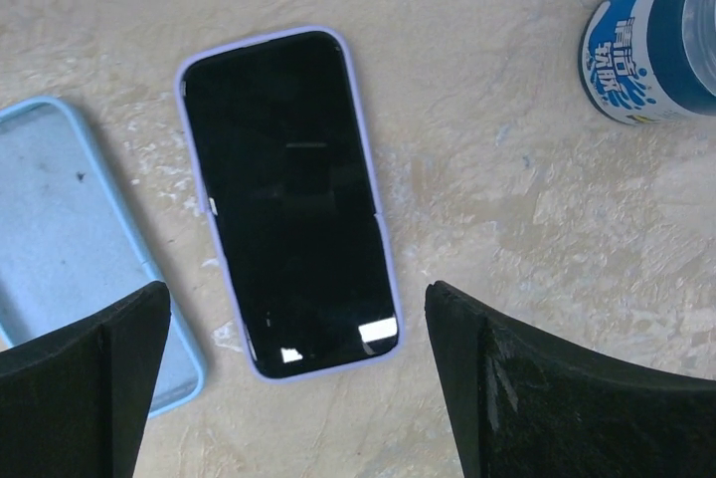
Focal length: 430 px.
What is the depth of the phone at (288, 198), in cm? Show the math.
Physical size ≈ 15.0 cm
Opposite edges: (254, 37), (326, 371)
Apparent size = √((326 - 254)² + (371 - 37)²) = 342 px
Distance from the camera = focal length × physical size / apparent size = 430 × 15.0 / 342 = 18.9 cm
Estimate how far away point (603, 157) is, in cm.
20.4
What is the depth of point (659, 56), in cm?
15.6
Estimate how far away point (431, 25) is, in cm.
19.0
